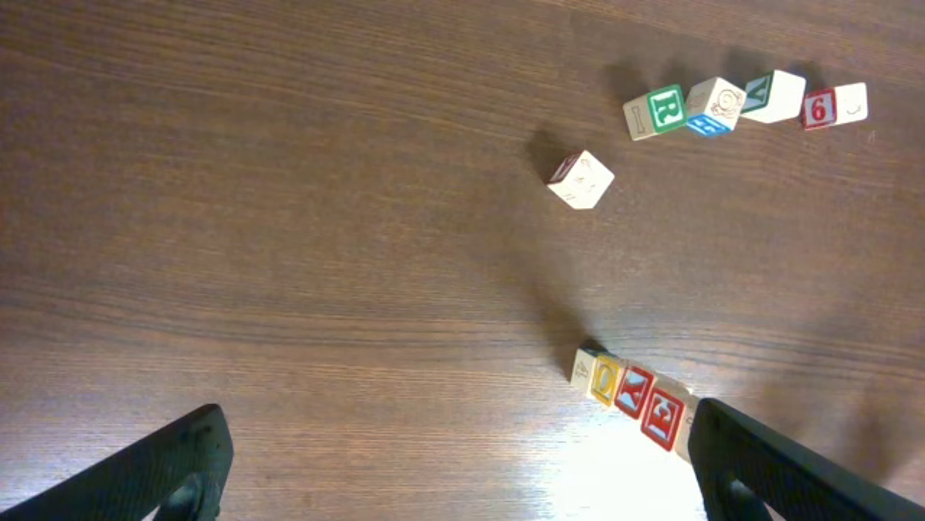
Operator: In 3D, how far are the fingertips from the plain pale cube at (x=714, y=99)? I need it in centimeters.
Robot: 35.2 cm.
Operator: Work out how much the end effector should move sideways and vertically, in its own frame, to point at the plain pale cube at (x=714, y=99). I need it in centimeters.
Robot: Right: 18.8 cm, then up: 2.8 cm.
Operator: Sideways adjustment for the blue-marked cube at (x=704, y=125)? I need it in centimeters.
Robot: Right: 18.9 cm.
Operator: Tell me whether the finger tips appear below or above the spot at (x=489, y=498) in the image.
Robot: Above.
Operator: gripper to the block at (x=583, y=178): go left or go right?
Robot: Right.
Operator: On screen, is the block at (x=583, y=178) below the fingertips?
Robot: No.
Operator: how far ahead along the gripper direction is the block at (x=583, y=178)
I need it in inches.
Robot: 9.9 in.
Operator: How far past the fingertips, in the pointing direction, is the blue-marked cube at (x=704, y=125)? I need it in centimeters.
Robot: 30.5 cm.
